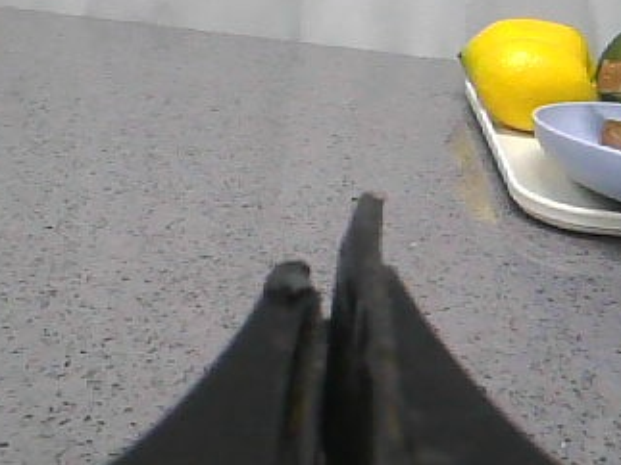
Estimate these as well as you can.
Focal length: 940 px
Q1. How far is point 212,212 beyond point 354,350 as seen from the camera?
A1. 33.7 centimeters

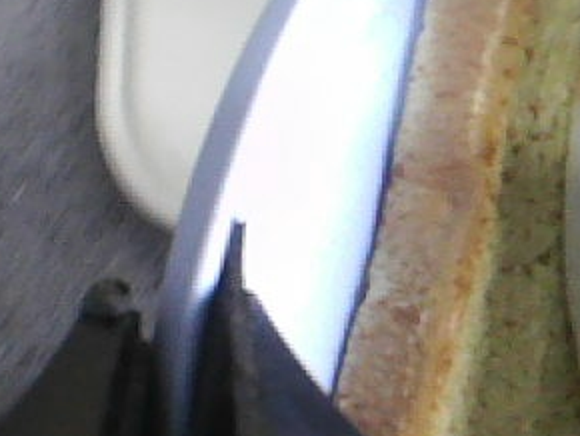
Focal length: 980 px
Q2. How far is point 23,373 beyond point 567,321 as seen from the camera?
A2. 7.4 centimeters

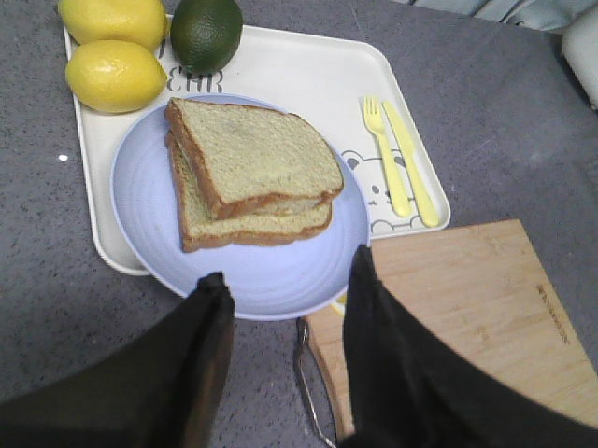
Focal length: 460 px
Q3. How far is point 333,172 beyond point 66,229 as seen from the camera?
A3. 6.0 centimeters

